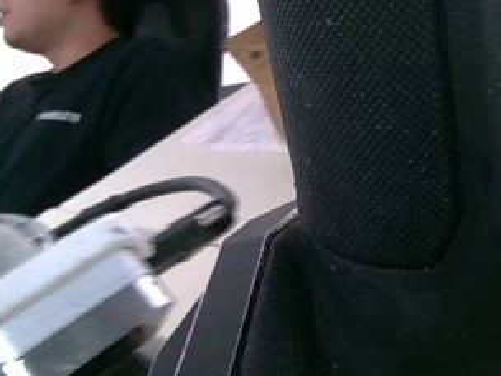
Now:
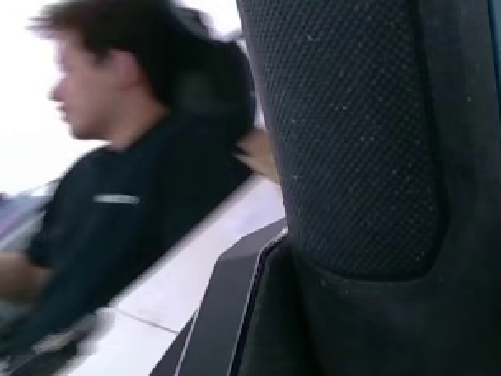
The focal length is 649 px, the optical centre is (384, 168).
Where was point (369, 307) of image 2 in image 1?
on the gripper
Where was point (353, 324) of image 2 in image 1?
on the gripper
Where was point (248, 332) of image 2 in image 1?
on the gripper
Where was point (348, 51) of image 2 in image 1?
on the gripper
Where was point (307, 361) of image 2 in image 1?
on the gripper
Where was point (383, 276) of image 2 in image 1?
on the gripper
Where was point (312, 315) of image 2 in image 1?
on the gripper
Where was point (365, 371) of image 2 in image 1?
on the gripper
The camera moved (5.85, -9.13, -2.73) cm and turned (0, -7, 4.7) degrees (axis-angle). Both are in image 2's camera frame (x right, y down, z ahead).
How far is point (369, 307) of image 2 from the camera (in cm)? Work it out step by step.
Same point in image 1: it moves with the camera, so can't triangulate
Depth: about 7.6 cm
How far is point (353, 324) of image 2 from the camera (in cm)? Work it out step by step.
Same point in image 1: it moves with the camera, so can't triangulate
Depth: about 7.8 cm
